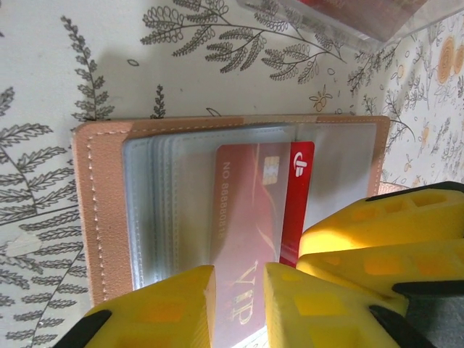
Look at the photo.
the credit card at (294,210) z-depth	12.2 cm
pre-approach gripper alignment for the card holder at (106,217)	left 3.7 cm and up 2.7 cm
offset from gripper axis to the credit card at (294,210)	right 2.4 cm and up 0.4 cm
